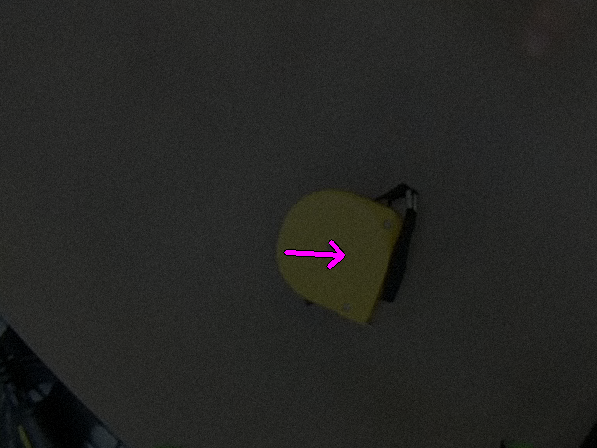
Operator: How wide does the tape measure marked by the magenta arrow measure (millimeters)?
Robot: Edge to edge, the tape measure marked by the magenta arrow spans 64mm.
